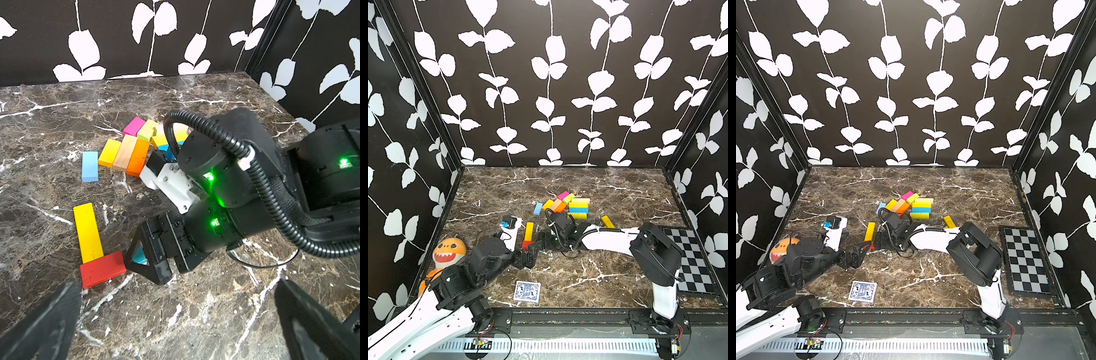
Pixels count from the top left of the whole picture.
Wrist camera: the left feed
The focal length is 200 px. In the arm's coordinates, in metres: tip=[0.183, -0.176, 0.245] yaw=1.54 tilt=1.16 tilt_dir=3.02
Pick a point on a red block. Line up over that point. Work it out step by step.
Red block: at (102, 270)
Where the gripper would land: (136, 329)
Gap right in the picture ≈ -0.056 m
Gap up in the picture ≈ 0.062 m
Picture right, in the arm's axes = (cos(yaw), sin(yaw)) = (cos(1.54), sin(1.54)) = (0.031, 1.000)
Picture up, in the arm's axes = (-sin(yaw), cos(yaw)) = (-1.000, 0.031)
Move = gap right × picture right + gap up × picture up = -0.056 × (0.031, 1.000) + 0.062 × (-1.000, 0.031) = (-0.064, -0.054) m
Target = tip + move = (0.183, -0.176) + (-0.064, -0.054) = (0.119, -0.230) m
Distance to move = √((-0.064)² + (-0.054)²) = 0.084 m
Lined up to begin with (within 0.02 m)? 0.084 ≥ 0.02, so no
